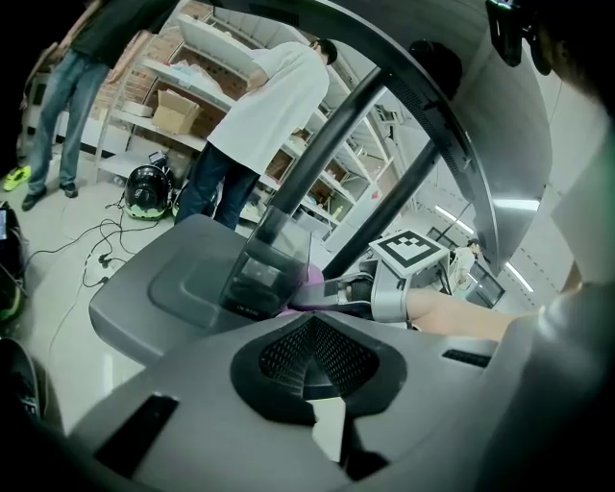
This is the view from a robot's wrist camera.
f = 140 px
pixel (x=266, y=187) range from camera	7 ft
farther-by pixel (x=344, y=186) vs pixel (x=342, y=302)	8 ft
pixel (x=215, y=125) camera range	4 ft
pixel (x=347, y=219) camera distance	8 ft
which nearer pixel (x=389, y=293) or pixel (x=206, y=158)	Pixel (x=389, y=293)
